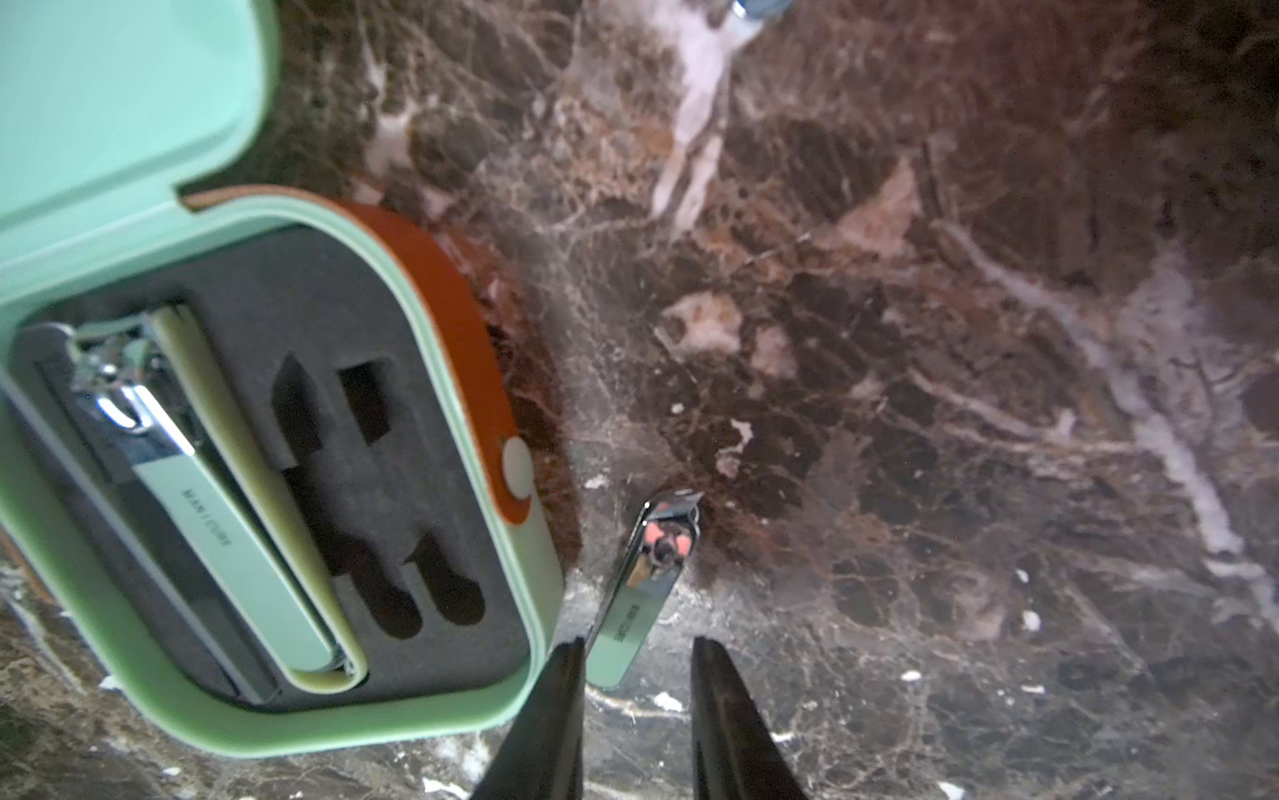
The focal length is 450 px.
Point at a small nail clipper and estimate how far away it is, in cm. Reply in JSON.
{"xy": [643, 589], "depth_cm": 10.0}
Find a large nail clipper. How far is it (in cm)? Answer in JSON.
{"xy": [229, 548], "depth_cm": 9.3}
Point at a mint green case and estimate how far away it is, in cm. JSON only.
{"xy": [347, 727], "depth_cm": 11.1}
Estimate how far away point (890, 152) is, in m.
0.078
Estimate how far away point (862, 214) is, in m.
0.081
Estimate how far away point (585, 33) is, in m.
0.076
